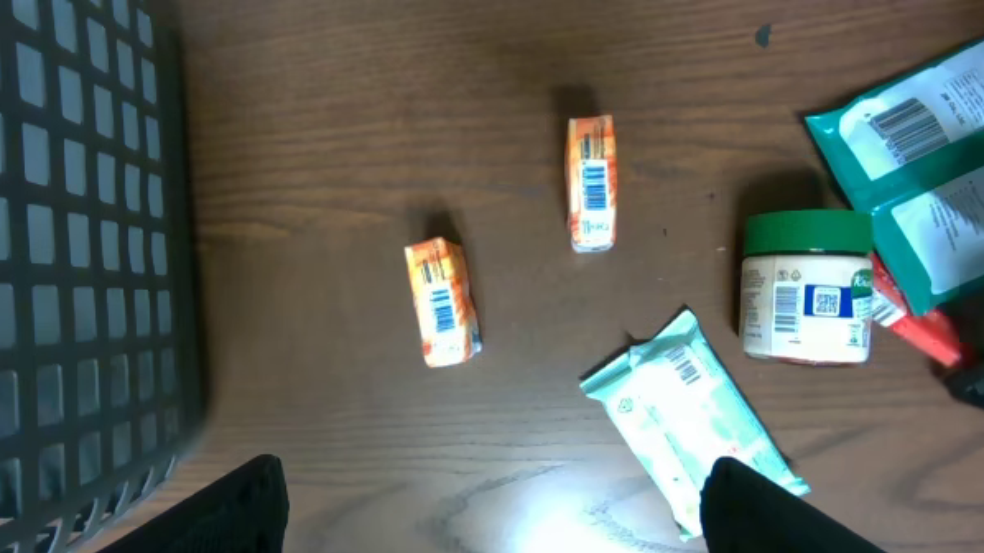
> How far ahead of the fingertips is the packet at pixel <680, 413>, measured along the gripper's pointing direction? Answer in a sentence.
The remaining forward travel before the fingers are even with the packet at pixel <680, 413> is 0.20 m.
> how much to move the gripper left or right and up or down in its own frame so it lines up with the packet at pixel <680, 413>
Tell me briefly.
Move 0.12 m right and 0.14 m down.
